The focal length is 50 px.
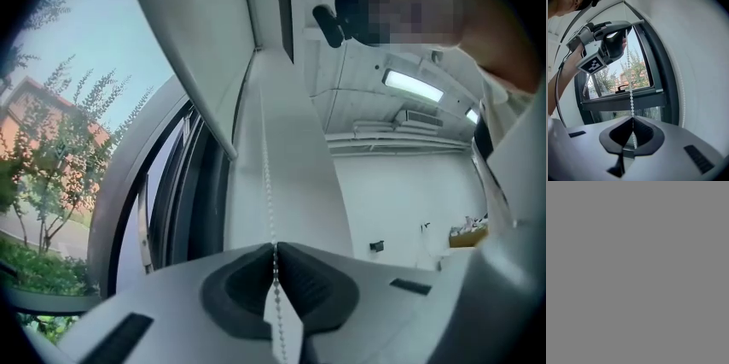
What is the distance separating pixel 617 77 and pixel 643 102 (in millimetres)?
386

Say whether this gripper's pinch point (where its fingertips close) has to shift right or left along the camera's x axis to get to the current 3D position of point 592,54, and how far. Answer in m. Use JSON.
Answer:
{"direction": "left", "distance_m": 0.063}

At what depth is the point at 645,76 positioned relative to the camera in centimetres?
45.5

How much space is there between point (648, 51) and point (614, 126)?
30.9 cm

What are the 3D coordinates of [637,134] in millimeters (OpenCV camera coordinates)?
(1, 84, 86)

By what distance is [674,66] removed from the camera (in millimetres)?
169

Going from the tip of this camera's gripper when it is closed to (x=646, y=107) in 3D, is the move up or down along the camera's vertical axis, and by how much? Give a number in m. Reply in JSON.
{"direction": "down", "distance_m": 0.039}

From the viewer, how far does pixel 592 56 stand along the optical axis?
0.220ft

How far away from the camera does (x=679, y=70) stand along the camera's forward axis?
5.79 inches

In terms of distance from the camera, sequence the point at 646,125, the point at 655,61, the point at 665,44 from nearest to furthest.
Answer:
the point at 646,125, the point at 665,44, the point at 655,61

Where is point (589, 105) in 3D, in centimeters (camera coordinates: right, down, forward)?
(-40.5, 13.0, 33.7)

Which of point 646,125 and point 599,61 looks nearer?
point 646,125

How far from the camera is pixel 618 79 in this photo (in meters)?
0.507

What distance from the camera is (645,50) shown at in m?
0.233

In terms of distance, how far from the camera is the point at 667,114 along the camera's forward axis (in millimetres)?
260

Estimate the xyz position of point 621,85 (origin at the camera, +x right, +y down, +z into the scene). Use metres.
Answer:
(-0.177, -0.052, 0.519)

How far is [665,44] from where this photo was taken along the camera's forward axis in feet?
0.559

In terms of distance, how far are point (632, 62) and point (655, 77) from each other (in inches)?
11.97

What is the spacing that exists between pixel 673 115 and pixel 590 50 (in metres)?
0.327

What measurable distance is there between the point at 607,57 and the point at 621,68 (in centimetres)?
39.4

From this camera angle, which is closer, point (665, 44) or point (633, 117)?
point (633, 117)

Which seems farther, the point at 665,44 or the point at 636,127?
the point at 665,44

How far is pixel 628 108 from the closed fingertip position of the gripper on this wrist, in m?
0.187

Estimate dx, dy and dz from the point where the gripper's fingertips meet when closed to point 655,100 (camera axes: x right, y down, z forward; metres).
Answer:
(0.102, -0.003, 0.152)

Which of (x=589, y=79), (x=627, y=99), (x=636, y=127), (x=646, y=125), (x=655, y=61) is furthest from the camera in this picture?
(x=589, y=79)

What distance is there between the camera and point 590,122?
1.326ft

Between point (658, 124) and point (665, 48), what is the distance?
264 millimetres
